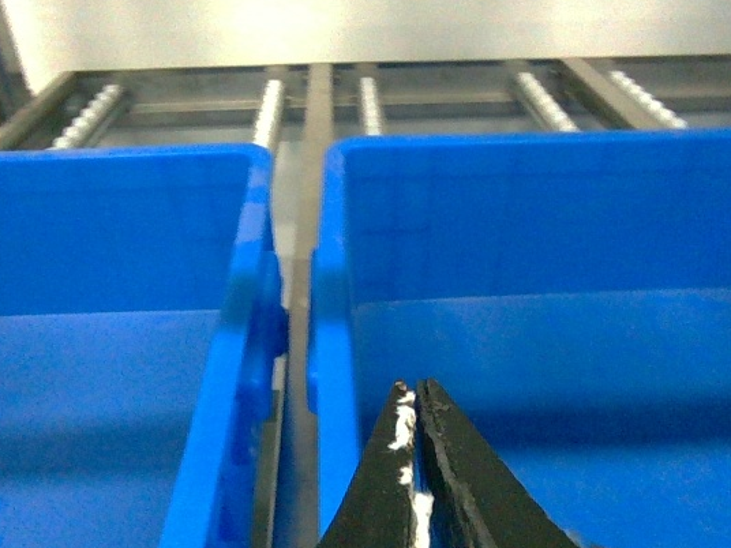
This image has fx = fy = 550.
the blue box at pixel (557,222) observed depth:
0.453 metres
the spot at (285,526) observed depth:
0.335 metres
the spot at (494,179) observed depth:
0.421 metres
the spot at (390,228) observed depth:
0.443 metres
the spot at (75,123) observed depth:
0.873 metres
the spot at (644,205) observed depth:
0.447 metres
